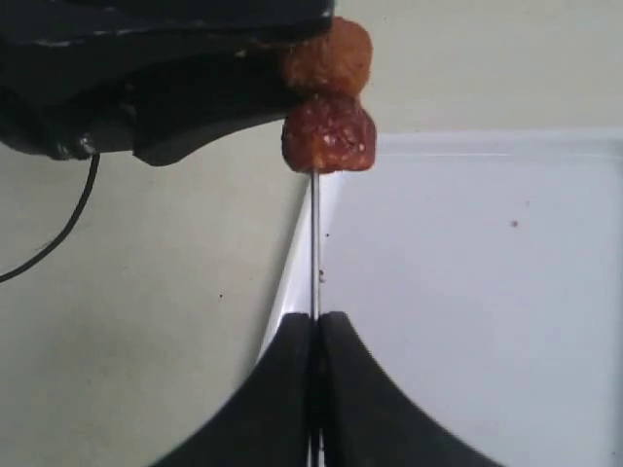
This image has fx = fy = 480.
Tell me the distance from the camera to the surface at (96,242).
Answer:
15.7 inches
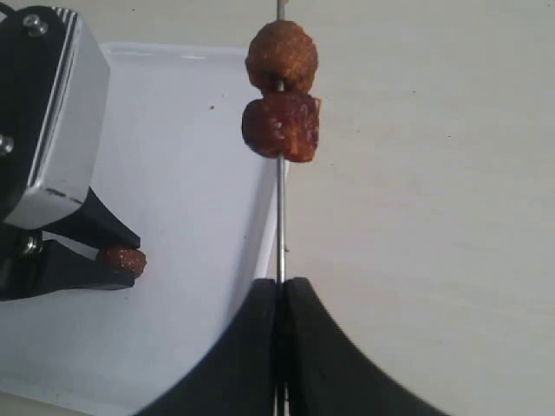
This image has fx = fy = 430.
Tell me the distance from the camera to the surface at (461,230).
Answer:
10.0 inches
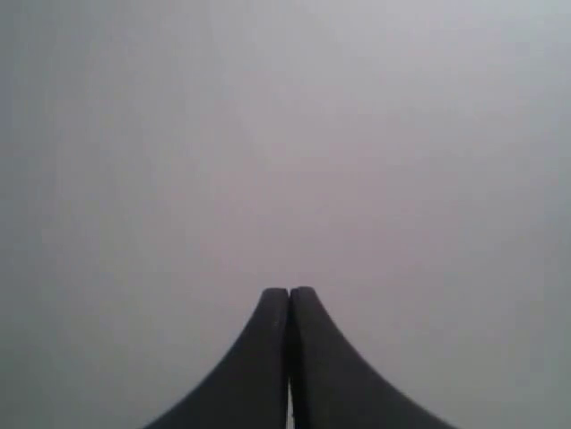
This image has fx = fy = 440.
Tell me the distance from the camera to the surface at (36,282).
Answer:
16.3 inches
